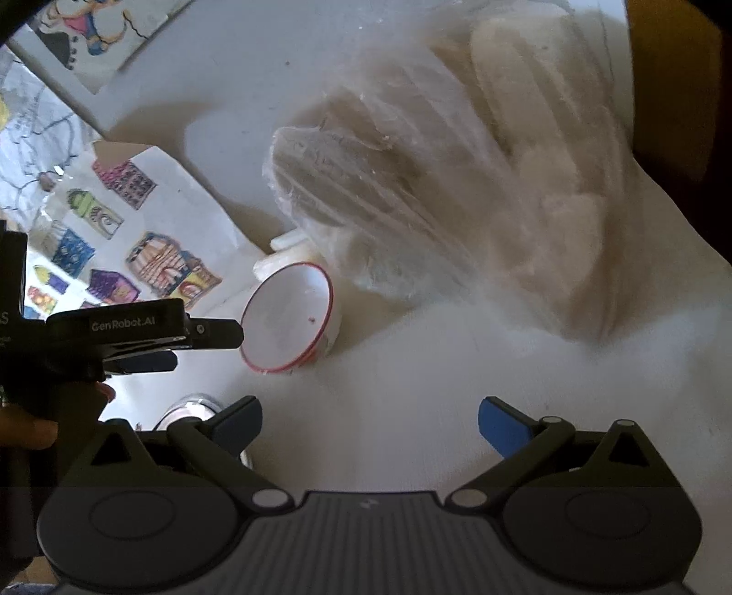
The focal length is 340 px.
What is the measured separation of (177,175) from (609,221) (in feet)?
0.956

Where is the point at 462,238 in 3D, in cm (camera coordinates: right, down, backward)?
(4.8, -3.9, -16.5)

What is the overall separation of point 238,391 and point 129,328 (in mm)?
159

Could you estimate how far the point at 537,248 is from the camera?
0.116 m

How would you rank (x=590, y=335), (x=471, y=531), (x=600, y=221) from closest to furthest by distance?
(x=471, y=531) < (x=600, y=221) < (x=590, y=335)

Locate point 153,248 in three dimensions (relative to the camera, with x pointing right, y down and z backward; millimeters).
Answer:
(-210, -66, -278)

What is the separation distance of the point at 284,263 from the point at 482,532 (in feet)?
0.911

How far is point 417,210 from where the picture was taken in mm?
171

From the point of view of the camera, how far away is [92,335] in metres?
0.124

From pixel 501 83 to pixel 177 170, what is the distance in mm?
239

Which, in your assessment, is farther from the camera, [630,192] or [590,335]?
[630,192]

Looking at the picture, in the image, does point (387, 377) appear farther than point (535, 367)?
Yes

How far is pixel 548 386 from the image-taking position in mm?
169

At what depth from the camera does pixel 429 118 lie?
4.46 inches

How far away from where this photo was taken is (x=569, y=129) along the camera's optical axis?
107 millimetres

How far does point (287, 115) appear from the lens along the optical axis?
213 millimetres

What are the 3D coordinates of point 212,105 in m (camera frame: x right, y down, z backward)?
(-0.112, -0.151, -0.190)

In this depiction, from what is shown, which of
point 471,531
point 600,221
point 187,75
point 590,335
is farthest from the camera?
point 187,75

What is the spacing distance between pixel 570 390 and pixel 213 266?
1.049ft

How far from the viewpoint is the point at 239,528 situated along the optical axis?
0.149 ft

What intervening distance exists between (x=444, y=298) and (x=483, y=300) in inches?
1.08

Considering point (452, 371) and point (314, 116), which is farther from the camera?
point (452, 371)

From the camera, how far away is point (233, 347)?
0.675 ft
